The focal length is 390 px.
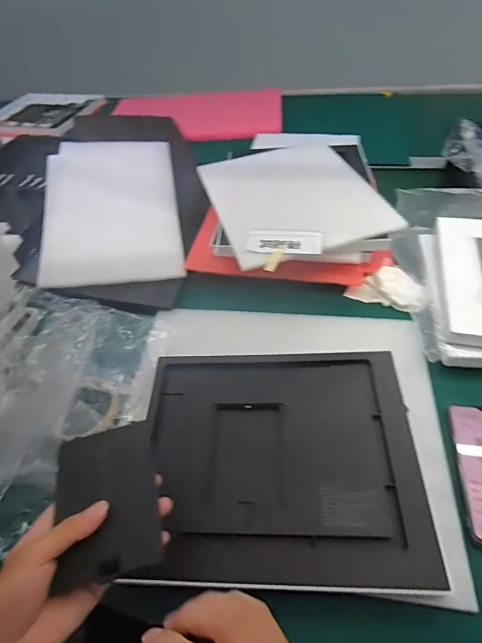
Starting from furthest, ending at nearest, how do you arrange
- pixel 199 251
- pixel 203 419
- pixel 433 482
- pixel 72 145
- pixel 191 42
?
1. pixel 191 42
2. pixel 72 145
3. pixel 199 251
4. pixel 203 419
5. pixel 433 482

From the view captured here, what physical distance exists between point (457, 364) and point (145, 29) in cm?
198.1

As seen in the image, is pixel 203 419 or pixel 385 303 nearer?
pixel 203 419

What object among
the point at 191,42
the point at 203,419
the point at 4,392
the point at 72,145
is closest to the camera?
the point at 203,419

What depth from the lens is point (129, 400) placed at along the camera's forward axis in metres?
0.498

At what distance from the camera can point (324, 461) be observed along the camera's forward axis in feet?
1.338

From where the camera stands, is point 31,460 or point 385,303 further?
point 385,303

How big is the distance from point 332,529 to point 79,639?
22.48 inches

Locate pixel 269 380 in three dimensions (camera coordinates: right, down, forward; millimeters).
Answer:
(35, 72, 482)

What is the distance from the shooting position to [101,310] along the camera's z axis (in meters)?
0.580

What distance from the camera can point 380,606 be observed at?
1.118ft

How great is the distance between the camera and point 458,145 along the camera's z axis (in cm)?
66.2

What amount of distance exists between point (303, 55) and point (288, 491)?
1816mm

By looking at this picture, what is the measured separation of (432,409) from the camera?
45.1cm

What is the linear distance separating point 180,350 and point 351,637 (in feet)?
1.193

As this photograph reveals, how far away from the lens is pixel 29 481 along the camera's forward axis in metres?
0.449

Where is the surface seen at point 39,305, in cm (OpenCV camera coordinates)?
(-29.4, -2.3, 57.3)

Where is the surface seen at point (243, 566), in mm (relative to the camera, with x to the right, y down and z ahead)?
(2, 219, 351)

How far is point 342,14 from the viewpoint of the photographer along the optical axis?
156.5 centimetres

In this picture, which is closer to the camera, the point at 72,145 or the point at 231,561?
the point at 231,561

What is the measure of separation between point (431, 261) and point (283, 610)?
0.490 metres

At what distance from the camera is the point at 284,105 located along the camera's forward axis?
3.537 feet

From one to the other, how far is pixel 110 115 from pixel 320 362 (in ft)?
3.061
